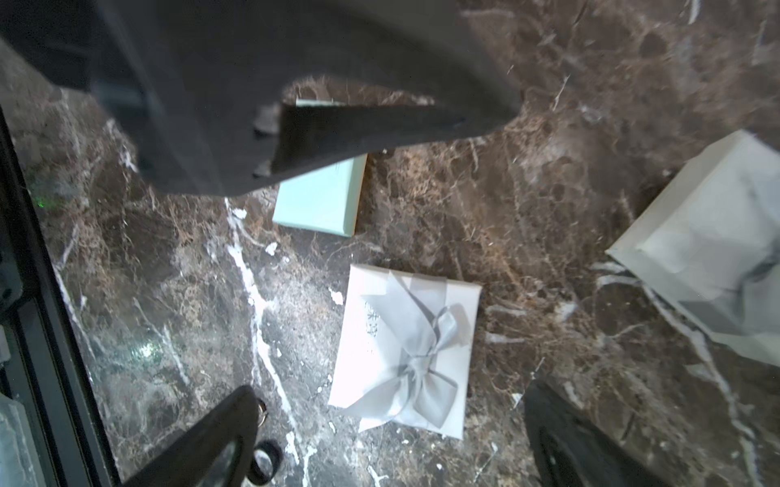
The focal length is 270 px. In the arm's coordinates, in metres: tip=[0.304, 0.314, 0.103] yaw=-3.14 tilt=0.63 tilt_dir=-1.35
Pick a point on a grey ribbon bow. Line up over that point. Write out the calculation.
Grey ribbon bow: pixel (406, 349)
Where the gripper would land: (404, 360)
Offset right in the image ~ 0.001 m
Offset up in the image ~ 0.005 m
Image right, in the arm's axes = (cos(yaw), sin(yaw)) = (cos(-3.14), sin(-3.14)) = (-1.000, -0.002)
Image up, in the arm's axes = (-sin(yaw), cos(yaw)) = (0.002, -1.000)
Move = offset right * image right + offset up * image up = 0.001 * (-1.000, -0.002) + 0.005 * (0.002, -1.000) = (-0.001, -0.005) m
New position = tip + move = (0.304, 0.314) + (-0.001, -0.005) = (0.303, 0.309) m
Length of the move = sqrt((-0.001)**2 + (-0.005)**2) = 0.005 m
Lined up already (within 0.02 m)? 0.005 < 0.02, so yes
